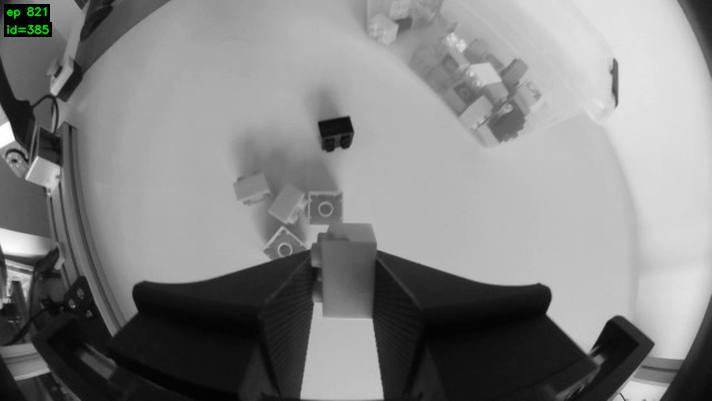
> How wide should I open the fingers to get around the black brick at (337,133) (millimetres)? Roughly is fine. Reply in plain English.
It's about 31 millimetres across.
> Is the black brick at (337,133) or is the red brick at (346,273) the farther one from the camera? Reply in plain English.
My answer is the black brick.
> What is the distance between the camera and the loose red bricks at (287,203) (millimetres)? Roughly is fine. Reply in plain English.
Estimated at 215 millimetres.
